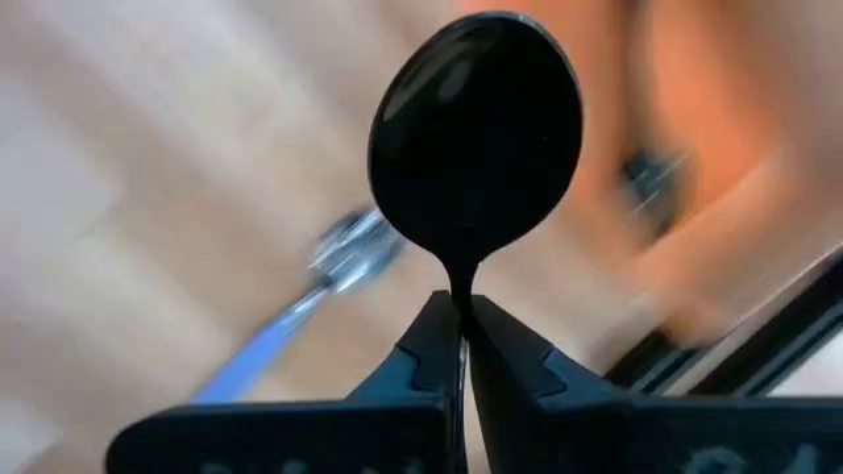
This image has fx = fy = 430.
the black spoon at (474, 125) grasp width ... 4.3 centimetres
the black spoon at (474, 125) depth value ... 8.7 centimetres
